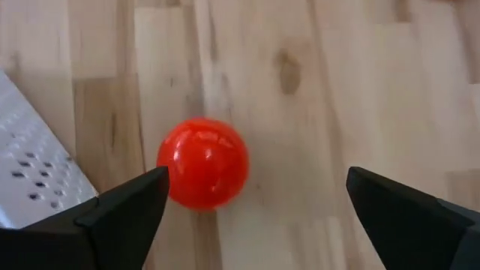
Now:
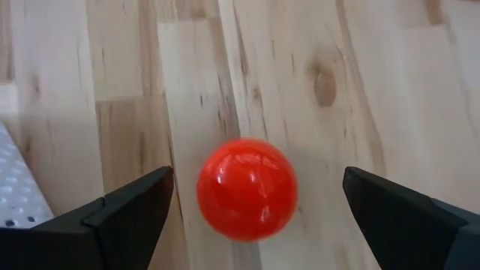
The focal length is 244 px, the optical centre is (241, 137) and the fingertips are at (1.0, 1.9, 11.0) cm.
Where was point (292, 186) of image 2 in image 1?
[244, 163]
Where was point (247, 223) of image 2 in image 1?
[200, 194]
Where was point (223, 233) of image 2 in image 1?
[178, 201]
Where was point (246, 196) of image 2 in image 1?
[201, 169]
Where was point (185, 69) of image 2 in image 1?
[158, 52]
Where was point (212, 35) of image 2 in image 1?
[185, 22]
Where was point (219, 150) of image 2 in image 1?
[179, 126]
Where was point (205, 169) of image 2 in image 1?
[165, 142]
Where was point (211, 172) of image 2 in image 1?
[171, 146]
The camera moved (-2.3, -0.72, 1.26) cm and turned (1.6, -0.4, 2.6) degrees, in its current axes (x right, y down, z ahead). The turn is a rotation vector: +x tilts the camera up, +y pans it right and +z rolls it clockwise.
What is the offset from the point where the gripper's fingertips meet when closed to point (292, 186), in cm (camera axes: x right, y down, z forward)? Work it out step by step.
Same point in image 1: (244, 163)
Lens distortion: small
Without the rotation = (244, 163) rotated by (-1.6, 0.4, -2.6) degrees = (247, 170)
Disparity in x = 247 − 292 = -45 px
Pixels from centre = 247 − 241 = 6 px
Depth = (focal length × move right − pixels from centre × move ahead) ÷ disparity = (244 × (-2.3) − 6 × 1.26) ÷ (-45) = (-561.2 − 7.56) ÷ (-45) = -568.76 ÷ (-45) = 12.6 cm
Right of the camera = (x − centre x) × depth ÷ focal length = (292 − 241) × 12.6 ÷ 244 = 2.6 cm
Down from the camera = (y − centre y) × depth ÷ focal length = (186 − 137) × 12.6 ÷ 244 = 2.5 cm
From the fingertips = (right, down, depth) − fingertips = (2.6, 2.5, 12.6) − (1.0, 1.9, 11.0) = (1.6, 0.6, 1.6) cm
Would closing now pinch that exact spot? maybe
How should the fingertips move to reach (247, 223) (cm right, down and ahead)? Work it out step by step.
Same point in image 1: (200, 194)
Lens distortion: small
Without the rotation = (200, 194) rotated by (-1.6, 0.4, -2.6) degrees = (204, 203)
Disparity in x = 204 − 247 = -43 px
Pixels from centre = 204 − 241 = -37 px
Depth = (focal length × move right − pixels from centre × move ahead) ÷ disparity = (244 × (-2.3) − (-37) × 1.26) ÷ (-43) = (-561.2 − (-46.62)) ÷ (-43) = -514.58 ÷ (-43) = 12.0 cm
Right of the camera = (x − centre x) × depth ÷ focal length = (247 − 241) × 12.0 ÷ 244 = 0.3 cm
Down from the camera = (y − centre y) × depth ÷ focal length = (223 − 137) × 12.0 ÷ 244 = 4.2 cm
From the fingertips = (right, down, depth) − fingertips = (0.3, 4.2, 12.0) − (1.0, 1.9, 11.0) = (-0.7, 2.3, 1.0) cm
Would closing now pinch that exact spot? no
